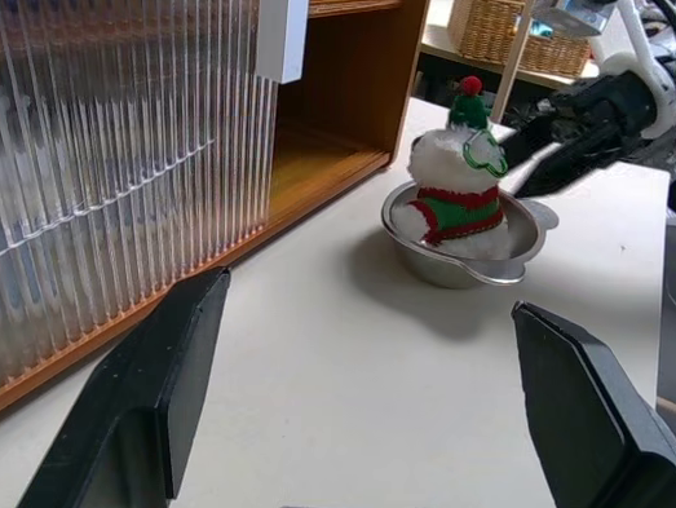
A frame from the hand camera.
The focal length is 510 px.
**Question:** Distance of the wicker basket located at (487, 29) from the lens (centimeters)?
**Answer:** 105.0 centimeters

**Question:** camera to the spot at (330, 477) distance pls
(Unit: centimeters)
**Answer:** 23.2 centimeters

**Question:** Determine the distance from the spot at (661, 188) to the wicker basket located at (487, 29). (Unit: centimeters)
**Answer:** 60.4 centimeters

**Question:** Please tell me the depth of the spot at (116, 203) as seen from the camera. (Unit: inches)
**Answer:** 9.7 inches

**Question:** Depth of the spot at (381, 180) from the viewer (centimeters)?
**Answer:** 50.7 centimeters

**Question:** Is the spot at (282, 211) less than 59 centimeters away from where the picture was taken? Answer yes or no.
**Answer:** yes

